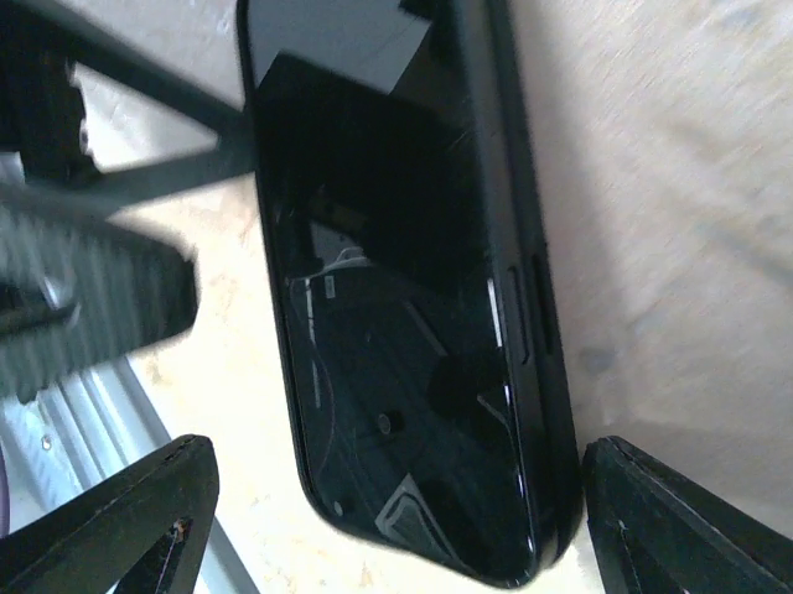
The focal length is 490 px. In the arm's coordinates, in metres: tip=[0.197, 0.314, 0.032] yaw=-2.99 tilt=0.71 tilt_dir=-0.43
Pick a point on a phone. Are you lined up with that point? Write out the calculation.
Phone: pixel (419, 340)
Going straight down, the gripper lands at: (428, 446)
Offset right in the picture ≈ -0.001 m
Offset up in the picture ≈ 0.023 m
Picture right, in the arm's axes = (cos(yaw), sin(yaw)) = (cos(-2.99), sin(-2.99)) = (-0.989, -0.151)
Picture up, in the arm's axes = (-sin(yaw), cos(yaw)) = (0.151, -0.989)
Move = offset right × picture right + offset up × picture up = -0.001 × (-0.989, -0.151) + 0.023 × (0.151, -0.989) = (0.004, -0.023) m
Target = tip + move = (0.197, 0.314) + (0.004, -0.023) = (0.201, 0.291) m
Distance to move = √(0.004² + (-0.023)²) = 0.023 m
Lined up (within 0.02 m)? 0.023 ≥ 0.02, so no
